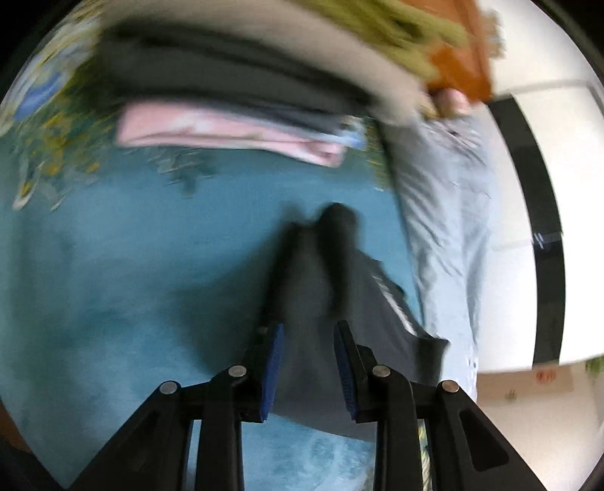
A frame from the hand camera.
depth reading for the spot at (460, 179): 25.9 in
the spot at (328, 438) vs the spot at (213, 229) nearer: The spot at (213, 229)
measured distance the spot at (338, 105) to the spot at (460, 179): 28.4 in
